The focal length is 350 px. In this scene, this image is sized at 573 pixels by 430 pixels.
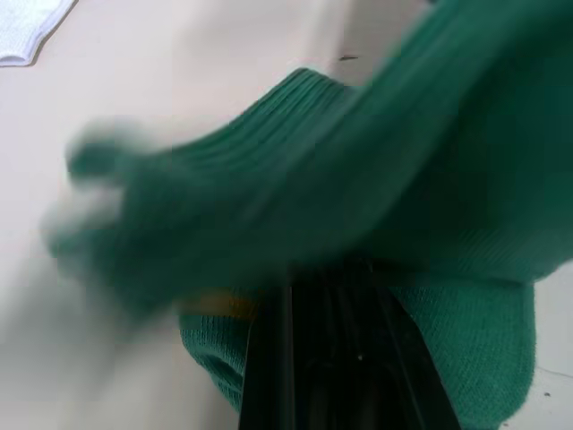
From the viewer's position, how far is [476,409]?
0.08m

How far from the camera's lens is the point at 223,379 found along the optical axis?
0.275ft

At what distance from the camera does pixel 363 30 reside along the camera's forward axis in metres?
0.15

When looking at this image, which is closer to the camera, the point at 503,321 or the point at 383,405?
the point at 383,405

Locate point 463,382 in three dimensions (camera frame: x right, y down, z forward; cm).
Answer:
(3.9, 3.8, 7.7)

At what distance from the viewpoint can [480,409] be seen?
2.98 inches

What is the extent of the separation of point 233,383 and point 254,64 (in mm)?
129

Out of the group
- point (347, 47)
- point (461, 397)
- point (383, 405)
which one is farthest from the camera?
point (347, 47)

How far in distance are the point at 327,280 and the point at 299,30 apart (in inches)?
5.20

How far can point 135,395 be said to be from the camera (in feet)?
0.31

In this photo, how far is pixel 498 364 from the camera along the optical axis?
7.9 centimetres

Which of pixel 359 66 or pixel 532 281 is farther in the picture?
pixel 359 66

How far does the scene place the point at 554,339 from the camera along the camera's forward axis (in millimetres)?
88

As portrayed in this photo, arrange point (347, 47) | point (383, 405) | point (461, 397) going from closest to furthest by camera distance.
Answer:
1. point (383, 405)
2. point (461, 397)
3. point (347, 47)

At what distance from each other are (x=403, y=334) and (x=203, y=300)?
0.156ft

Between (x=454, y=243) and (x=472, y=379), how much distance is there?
3.1 cm

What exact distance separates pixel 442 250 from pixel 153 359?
0.261ft

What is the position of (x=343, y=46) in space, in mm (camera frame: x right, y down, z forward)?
(24, -69, 149)

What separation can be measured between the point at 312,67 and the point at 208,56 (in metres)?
0.05

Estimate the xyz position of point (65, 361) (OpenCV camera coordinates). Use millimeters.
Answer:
(-64, 43, 101)

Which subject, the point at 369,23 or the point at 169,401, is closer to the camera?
the point at 169,401

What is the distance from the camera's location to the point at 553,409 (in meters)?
0.08

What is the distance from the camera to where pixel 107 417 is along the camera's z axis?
0.301 feet
